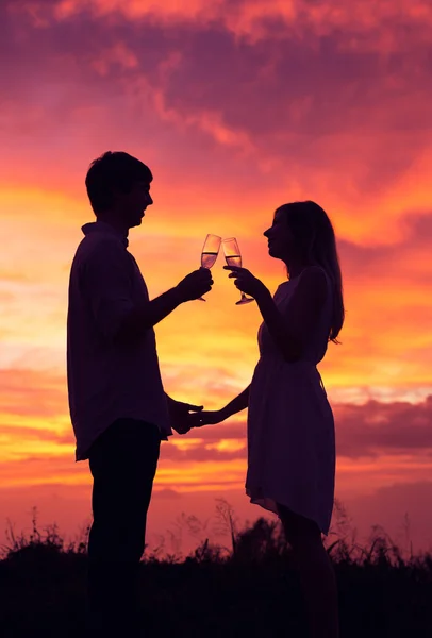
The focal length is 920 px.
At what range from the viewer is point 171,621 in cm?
723

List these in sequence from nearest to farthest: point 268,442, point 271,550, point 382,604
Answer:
point 268,442, point 382,604, point 271,550

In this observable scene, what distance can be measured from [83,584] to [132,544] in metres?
3.56

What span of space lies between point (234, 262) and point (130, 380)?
153 cm

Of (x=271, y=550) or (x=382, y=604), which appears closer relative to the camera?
(x=382, y=604)

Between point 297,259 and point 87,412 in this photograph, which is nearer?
point 87,412

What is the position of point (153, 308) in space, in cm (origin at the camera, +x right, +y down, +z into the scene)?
(-33, -5, 486)

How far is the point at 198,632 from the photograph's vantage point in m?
7.02

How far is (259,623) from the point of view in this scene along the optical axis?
282 inches

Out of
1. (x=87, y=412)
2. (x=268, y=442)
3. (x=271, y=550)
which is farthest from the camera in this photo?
(x=271, y=550)

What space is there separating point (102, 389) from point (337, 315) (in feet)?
6.40

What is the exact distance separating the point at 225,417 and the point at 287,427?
973 millimetres

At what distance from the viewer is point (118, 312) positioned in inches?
193

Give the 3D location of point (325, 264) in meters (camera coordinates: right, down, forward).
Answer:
(0.73, -0.37, 6.21)

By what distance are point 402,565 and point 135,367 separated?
4.73m

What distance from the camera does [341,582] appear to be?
8.02 meters

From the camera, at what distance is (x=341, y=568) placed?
8461 mm

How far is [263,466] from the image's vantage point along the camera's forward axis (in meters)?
5.96

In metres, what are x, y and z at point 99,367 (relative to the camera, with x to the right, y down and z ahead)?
(-0.64, 0.26, 5.04)

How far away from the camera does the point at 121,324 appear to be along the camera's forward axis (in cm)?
487

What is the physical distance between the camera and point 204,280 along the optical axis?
16.6 ft

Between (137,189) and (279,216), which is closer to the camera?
(137,189)

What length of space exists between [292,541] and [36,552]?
4173mm
